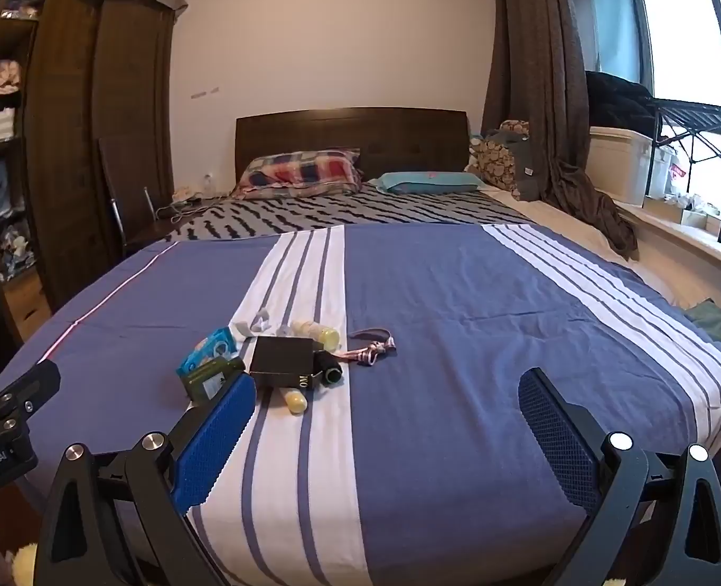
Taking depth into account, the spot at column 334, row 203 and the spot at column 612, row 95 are 139.1 cm apart.
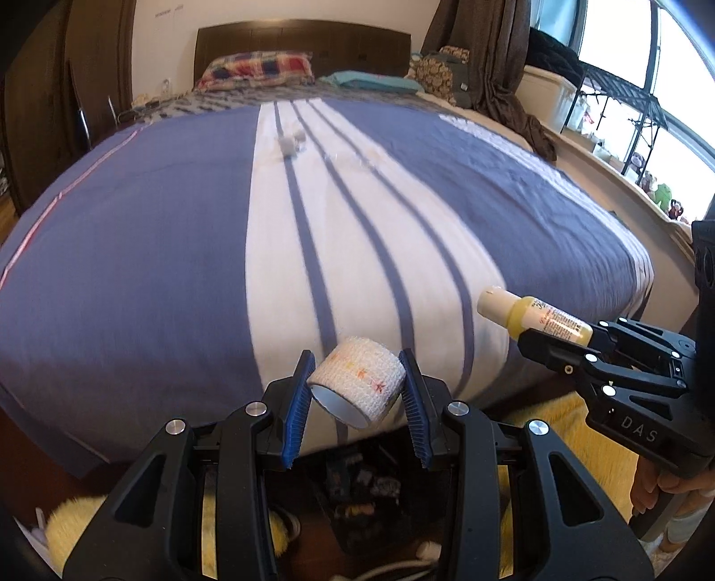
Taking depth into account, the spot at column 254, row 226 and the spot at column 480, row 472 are 22.6 cm apart.
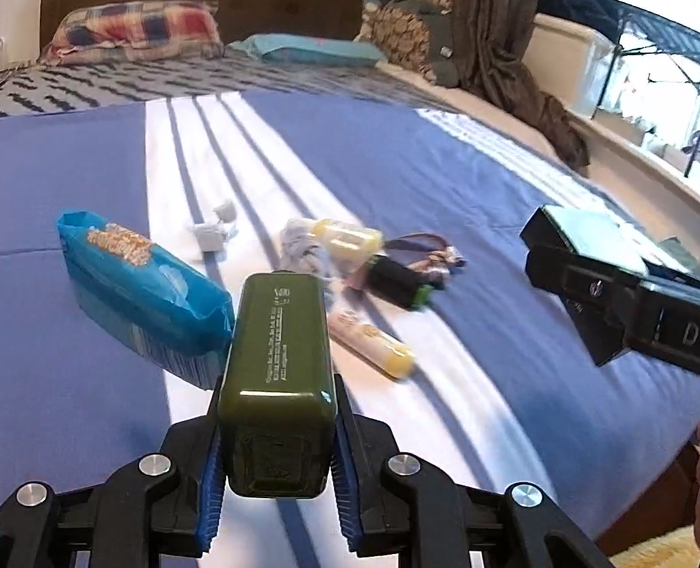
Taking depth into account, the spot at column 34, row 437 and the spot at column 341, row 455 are 18.9 cm apart.
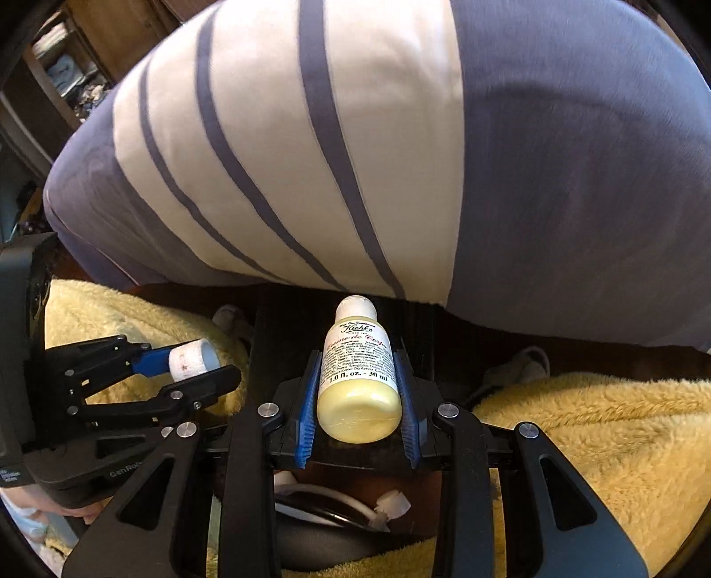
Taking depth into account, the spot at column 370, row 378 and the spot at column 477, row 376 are 39.0 cm apart.
